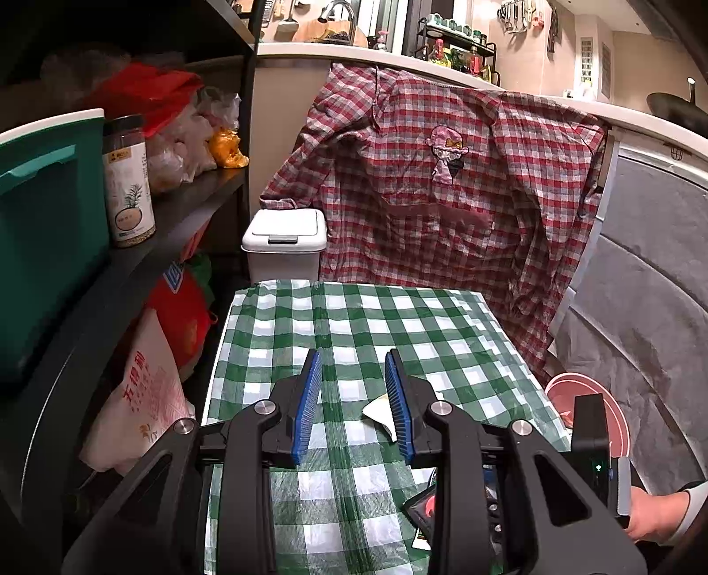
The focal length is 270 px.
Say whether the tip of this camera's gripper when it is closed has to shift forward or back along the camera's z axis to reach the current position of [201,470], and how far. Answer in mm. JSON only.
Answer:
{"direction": "back", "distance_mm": 75}

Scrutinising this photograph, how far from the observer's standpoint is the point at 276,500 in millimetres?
190

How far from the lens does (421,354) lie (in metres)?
0.380

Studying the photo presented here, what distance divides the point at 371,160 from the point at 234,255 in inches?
19.70

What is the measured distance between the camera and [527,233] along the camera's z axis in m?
0.553

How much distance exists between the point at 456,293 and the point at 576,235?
1.193ft

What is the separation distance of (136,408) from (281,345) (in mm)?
225

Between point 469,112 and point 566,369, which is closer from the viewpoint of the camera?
point 566,369

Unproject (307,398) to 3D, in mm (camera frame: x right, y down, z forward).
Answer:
(-16, 38, 88)

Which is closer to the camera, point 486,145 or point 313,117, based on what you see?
point 486,145

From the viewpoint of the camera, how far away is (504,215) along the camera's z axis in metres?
0.611

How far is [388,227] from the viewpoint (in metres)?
0.781

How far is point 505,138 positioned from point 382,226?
1.432 feet

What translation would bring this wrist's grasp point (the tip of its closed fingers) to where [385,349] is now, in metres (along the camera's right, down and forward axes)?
(0.044, 0.053, 0.252)

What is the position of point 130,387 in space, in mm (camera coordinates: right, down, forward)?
(-272, 121, 230)

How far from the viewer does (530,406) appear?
301 millimetres

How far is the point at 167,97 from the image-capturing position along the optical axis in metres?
0.258

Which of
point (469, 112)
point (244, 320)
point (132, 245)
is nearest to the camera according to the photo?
point (132, 245)

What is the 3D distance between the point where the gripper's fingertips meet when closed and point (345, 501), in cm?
18.1

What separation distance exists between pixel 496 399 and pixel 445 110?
2.156 feet

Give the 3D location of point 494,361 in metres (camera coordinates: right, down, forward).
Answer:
(0.219, 0.115, 0.376)

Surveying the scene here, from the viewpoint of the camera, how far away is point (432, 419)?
0.075 metres

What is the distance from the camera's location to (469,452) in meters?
0.059

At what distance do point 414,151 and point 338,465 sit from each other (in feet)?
2.316

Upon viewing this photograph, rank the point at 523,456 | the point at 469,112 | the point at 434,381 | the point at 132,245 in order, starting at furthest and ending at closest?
the point at 469,112, the point at 434,381, the point at 132,245, the point at 523,456

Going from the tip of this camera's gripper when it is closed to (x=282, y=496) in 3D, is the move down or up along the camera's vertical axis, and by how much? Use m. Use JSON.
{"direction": "down", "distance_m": 0.161}

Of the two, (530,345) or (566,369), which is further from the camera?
(530,345)
